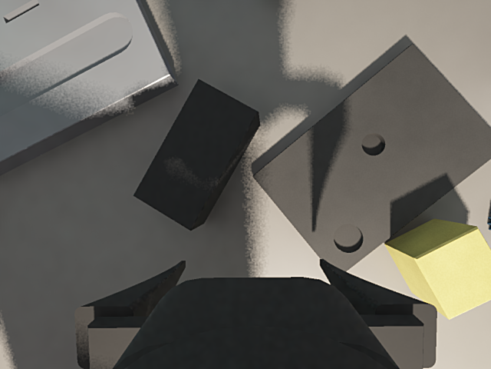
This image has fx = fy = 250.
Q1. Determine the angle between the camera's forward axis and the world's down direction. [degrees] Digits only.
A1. 5

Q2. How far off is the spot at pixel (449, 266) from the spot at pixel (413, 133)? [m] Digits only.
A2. 0.084

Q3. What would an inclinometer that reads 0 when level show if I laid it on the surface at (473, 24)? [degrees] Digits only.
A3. 0

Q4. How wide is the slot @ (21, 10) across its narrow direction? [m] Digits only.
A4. 0.006

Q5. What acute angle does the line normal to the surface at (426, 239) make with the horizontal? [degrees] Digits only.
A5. 0

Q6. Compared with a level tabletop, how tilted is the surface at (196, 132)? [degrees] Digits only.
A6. 0

